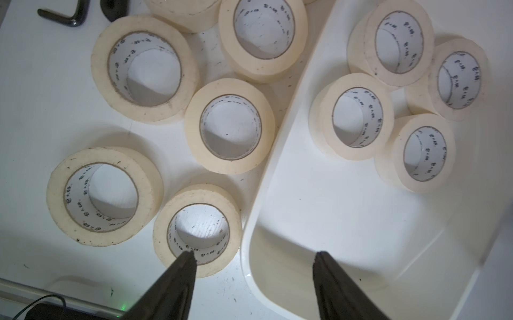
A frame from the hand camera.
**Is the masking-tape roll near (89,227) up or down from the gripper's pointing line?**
down

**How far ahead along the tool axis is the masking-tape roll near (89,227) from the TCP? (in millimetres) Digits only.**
97

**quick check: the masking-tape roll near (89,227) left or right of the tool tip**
left

